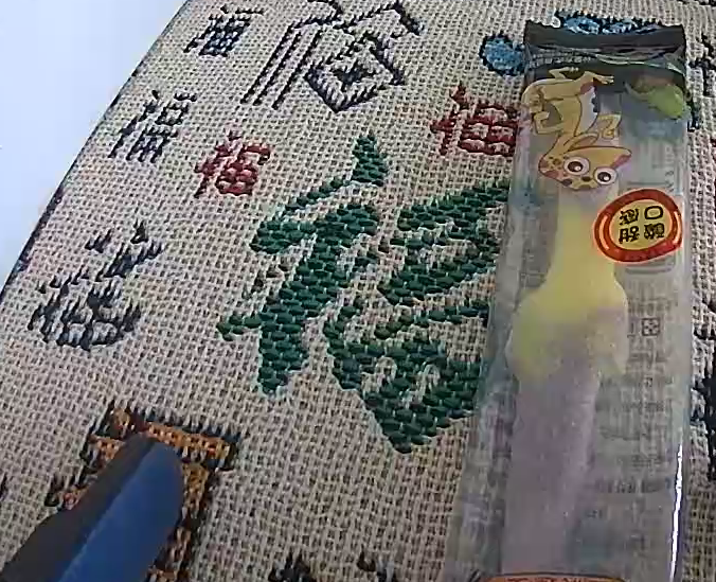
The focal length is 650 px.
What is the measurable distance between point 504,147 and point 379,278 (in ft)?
0.151

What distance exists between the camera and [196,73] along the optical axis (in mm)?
178

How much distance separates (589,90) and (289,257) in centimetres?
8.2

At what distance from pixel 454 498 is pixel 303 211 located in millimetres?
71

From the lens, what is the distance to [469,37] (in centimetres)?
17.2

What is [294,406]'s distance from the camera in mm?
120

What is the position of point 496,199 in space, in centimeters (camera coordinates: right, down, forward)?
(3.0, -2.0, 14.0)

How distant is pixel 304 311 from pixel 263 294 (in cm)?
1.0

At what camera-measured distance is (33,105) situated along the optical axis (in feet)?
0.464

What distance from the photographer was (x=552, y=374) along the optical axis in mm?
110

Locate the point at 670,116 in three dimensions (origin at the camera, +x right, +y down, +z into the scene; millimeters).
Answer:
(74, -41, 138)

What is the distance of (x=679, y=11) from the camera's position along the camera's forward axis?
0.173m

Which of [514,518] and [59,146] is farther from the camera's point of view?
[59,146]

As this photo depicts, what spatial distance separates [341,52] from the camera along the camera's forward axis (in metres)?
0.175

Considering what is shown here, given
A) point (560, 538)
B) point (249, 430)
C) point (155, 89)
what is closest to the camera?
point (560, 538)

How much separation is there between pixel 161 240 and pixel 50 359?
0.038 m

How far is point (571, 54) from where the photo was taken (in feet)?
0.508

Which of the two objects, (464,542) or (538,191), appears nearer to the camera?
(464,542)

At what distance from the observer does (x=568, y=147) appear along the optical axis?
0.137 m

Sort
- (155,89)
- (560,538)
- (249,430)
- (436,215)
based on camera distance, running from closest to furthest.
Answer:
(560,538) → (249,430) → (436,215) → (155,89)

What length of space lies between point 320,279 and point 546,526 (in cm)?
6.7

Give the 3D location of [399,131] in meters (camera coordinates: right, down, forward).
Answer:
(0.010, -0.038, 0.155)
